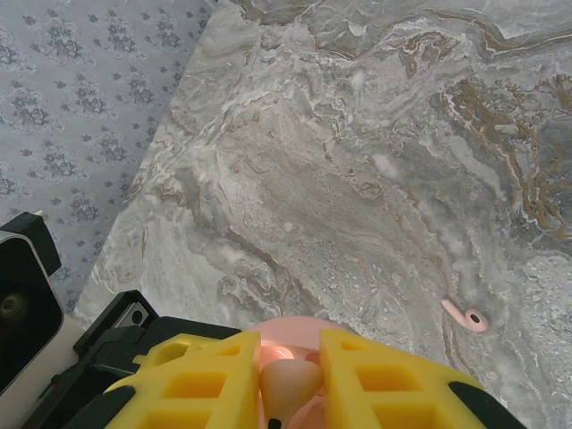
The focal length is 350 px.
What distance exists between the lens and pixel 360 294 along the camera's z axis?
0.965 feet

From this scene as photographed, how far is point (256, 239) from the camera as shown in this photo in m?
0.384

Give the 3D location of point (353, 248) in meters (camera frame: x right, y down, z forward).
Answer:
(0.059, 0.030, 0.311)

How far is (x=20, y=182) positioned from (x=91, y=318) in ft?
0.774

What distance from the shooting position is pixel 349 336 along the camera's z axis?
0.084 m

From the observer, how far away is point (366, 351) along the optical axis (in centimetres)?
7.6

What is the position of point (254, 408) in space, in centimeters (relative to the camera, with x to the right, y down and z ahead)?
(-0.7, 4.3, 7.7)

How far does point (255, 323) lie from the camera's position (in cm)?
35.0

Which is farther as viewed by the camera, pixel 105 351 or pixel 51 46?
pixel 51 46

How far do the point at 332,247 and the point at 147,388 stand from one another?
26.9 centimetres

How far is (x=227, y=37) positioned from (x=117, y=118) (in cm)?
23.7

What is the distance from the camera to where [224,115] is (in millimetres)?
493

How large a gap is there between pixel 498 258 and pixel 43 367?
272mm

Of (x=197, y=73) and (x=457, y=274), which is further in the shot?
(x=197, y=73)

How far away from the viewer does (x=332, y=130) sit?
1.204 ft

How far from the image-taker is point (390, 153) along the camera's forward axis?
31.8cm

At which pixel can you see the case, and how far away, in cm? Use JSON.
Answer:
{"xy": [295, 328], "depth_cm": 10.6}

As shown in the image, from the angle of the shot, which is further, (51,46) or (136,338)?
(51,46)

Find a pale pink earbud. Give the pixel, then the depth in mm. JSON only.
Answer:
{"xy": [290, 387], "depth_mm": 90}
